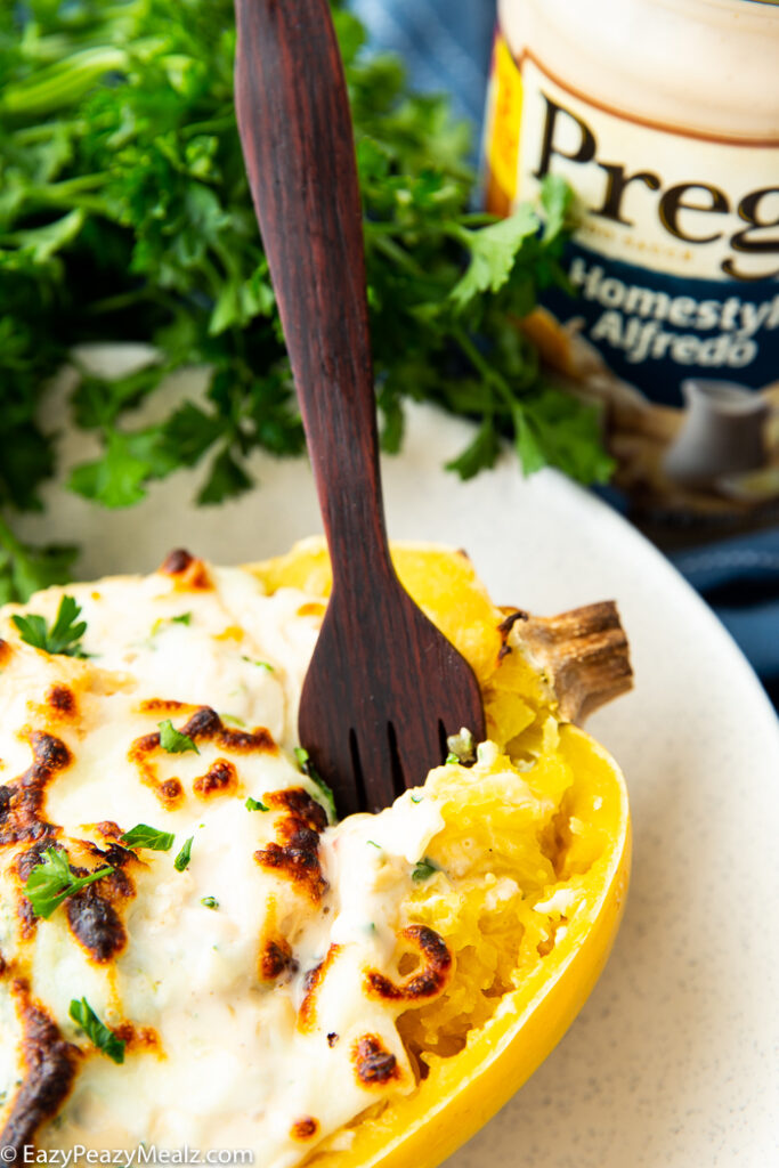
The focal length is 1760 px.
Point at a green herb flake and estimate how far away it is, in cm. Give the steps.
Position in the image: (56, 882)
Edges: (27, 897), (108, 866)
Span in pixels = √((108 − 27)² + (897 − 866)²) = 87 px
Physical span ≈ 1.7 cm
Depth = focal length × physical span ÷ span in pixels = 1760 × 1.7 ÷ 87 = 34.4 cm
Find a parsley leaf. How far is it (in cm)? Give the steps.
Position in the image: (493, 254)
Edges: (454, 305), (529, 207)
Span in pixels = √((529 − 454)² + (305 − 207)²) = 123 px
Physical span ≈ 3.1 cm
Depth = focal length × physical span ÷ span in pixels = 1760 × 3.1 ÷ 123 = 44.4 cm
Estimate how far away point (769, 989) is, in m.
0.39
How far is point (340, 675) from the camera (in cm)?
37.7
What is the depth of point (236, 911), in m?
0.34
